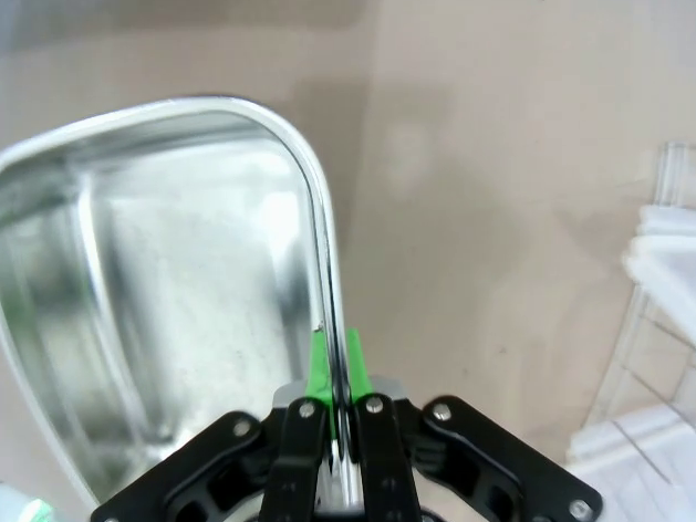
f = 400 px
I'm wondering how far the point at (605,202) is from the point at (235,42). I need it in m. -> approx 0.230 m
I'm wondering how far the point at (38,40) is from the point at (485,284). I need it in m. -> approx 0.340 m
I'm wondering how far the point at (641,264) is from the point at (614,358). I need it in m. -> approx 0.113 m
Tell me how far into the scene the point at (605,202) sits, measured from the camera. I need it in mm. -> 205 mm or so.
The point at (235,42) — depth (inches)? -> Around 7.5 in.
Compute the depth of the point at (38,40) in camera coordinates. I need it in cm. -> 18.7 cm.
